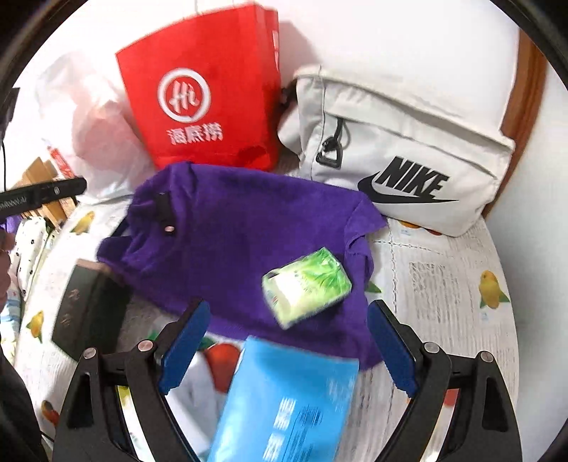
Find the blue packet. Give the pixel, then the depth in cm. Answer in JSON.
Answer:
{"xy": [291, 398], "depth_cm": 11.9}

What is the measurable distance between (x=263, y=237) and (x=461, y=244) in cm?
30.1

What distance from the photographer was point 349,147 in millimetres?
235

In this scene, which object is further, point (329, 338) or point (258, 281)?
point (258, 281)

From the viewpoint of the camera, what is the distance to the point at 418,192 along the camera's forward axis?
0.233 meters

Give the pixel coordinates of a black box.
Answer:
[89, 306]

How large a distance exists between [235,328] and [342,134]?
0.245 meters

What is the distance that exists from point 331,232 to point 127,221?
0.952 ft

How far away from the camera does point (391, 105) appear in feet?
0.630

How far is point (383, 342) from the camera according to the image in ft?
0.285

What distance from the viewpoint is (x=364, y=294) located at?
19.3cm

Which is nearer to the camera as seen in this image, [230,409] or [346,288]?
[230,409]

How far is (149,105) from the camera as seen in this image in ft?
0.760

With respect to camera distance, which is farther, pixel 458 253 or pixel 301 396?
pixel 458 253

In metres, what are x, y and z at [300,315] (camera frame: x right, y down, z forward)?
(0.010, 0.065, 0.185)

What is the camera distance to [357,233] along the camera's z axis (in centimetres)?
23.4

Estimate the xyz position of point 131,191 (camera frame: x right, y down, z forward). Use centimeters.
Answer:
(-29.5, -9.6, 32.6)

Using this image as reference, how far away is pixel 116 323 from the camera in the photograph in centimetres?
18.6

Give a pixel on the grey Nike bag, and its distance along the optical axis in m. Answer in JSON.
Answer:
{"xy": [401, 153], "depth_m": 0.213}

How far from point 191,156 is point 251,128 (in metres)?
0.115
